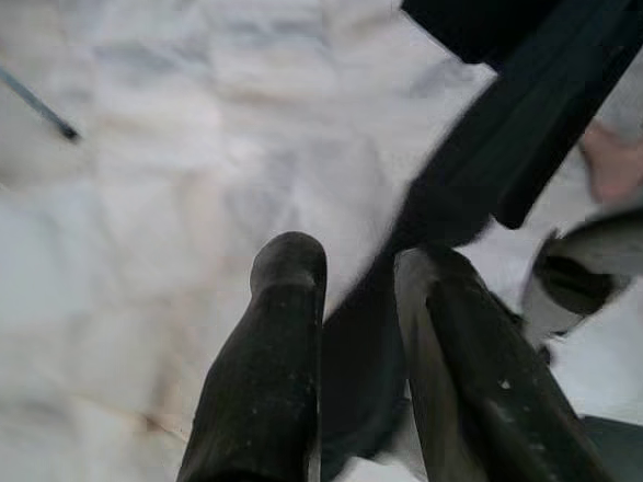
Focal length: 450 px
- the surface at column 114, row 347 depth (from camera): 829 mm
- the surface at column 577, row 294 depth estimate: 514 mm
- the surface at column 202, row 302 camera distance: 851 mm
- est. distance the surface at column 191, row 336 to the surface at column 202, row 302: 66 mm
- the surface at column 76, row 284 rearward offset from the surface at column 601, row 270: 380 mm
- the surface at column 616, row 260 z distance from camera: 452 mm
